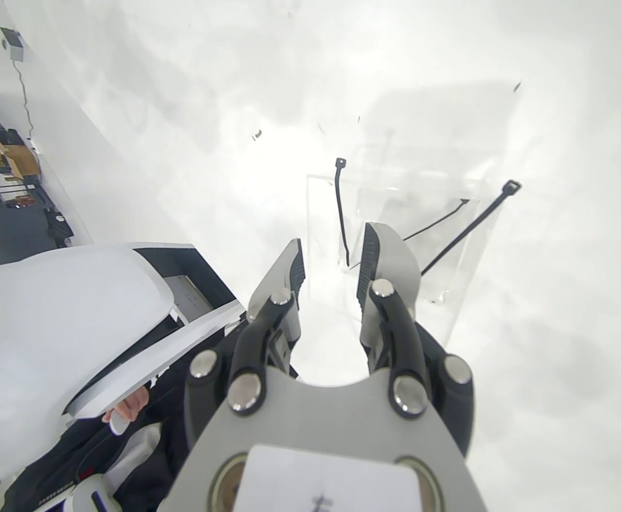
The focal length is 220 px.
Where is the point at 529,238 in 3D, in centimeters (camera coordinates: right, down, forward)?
(10.9, 0.0, 11.7)

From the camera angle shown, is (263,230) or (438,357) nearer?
(438,357)

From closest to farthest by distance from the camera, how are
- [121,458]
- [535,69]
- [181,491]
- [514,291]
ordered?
[181,491]
[535,69]
[514,291]
[121,458]

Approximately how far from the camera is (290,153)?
17.4 centimetres

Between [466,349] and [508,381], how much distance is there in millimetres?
32

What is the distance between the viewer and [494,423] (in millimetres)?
169

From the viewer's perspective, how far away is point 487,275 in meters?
0.134

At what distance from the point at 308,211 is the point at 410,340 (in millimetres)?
136

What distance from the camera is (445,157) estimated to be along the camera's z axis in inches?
4.84

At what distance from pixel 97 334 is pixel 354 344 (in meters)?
0.330

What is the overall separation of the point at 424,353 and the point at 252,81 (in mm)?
207

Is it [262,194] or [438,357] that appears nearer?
[438,357]

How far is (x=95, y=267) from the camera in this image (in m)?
0.306

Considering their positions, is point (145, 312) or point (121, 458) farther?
point (121, 458)

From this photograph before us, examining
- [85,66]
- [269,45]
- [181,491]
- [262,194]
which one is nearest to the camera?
[181,491]

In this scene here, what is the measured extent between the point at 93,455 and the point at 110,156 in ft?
6.963

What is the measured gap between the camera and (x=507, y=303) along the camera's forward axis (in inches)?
5.27

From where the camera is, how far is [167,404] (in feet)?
2.419

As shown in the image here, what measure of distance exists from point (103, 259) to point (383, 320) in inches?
16.79

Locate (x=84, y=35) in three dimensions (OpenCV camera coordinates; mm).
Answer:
(-281, -234, 244)

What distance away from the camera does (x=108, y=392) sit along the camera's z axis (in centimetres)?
28.7

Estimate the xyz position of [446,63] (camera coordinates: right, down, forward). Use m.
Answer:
(0.059, -0.089, 0.109)

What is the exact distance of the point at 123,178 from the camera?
1.884 metres
